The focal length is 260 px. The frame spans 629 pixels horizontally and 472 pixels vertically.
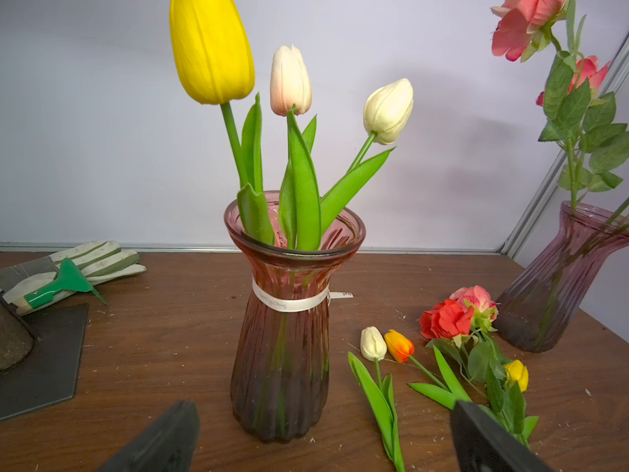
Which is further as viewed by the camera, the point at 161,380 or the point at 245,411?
the point at 161,380

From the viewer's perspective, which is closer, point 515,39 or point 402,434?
point 402,434

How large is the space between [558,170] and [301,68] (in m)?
0.73

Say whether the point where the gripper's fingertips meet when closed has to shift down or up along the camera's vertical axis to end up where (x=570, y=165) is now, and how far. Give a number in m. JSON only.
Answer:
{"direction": "up", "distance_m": 0.147}

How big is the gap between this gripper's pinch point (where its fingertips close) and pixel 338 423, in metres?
0.24

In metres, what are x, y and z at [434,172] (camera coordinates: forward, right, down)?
(0.584, 0.264, -0.126)

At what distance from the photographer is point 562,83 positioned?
1.022 ft

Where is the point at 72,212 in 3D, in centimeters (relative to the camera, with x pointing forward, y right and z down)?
(47.9, -42.3, -3.7)

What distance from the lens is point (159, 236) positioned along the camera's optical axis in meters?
0.53

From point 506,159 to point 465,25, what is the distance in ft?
0.95

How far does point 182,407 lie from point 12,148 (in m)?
0.56

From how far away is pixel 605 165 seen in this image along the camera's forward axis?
366 mm

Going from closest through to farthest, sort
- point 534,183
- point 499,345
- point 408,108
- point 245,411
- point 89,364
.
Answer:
point 408,108, point 245,411, point 89,364, point 499,345, point 534,183

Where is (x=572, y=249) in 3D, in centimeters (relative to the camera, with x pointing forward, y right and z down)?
(36.3, 36.5, 1.9)

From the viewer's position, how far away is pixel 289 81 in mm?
206

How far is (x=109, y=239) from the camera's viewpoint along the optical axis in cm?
51.4

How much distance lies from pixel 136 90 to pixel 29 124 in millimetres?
159

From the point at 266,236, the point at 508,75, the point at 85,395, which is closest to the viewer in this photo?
the point at 266,236

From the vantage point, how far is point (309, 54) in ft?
1.44

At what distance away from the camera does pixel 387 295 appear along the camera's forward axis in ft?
1.61

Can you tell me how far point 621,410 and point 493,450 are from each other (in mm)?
526

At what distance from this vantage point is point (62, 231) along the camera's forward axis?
49.0cm

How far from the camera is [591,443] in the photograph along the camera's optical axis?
303 mm

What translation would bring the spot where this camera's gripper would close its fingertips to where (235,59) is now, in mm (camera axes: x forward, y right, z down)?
(33, -37, -130)

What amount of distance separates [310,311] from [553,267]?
1.331ft

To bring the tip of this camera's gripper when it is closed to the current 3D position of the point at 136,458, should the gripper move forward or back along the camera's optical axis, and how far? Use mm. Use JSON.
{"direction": "back", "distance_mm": 27}

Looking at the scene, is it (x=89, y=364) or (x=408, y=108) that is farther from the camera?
(x=89, y=364)
